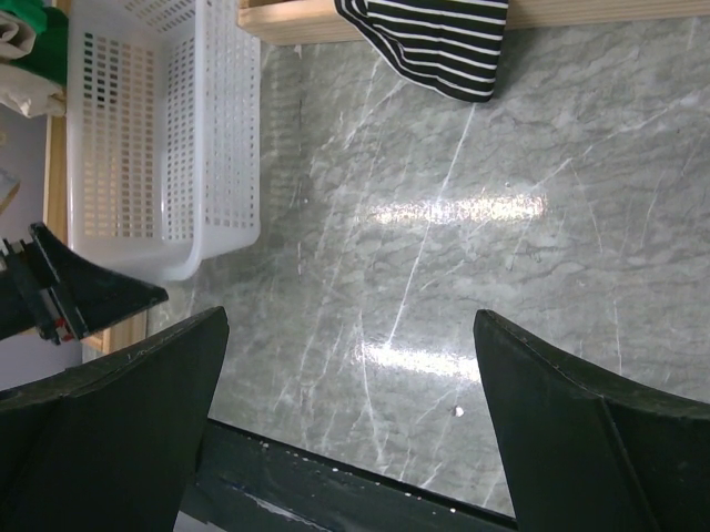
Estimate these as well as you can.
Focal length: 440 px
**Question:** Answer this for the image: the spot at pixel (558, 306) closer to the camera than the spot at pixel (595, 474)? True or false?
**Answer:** false

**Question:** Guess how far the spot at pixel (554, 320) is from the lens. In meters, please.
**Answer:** 0.309

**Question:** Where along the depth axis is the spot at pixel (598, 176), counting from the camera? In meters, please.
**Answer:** 0.292

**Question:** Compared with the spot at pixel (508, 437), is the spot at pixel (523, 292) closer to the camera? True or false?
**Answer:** false

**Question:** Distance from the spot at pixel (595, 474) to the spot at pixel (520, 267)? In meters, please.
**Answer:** 0.264

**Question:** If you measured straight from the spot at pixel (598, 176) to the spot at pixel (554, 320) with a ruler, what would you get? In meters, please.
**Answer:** 0.103

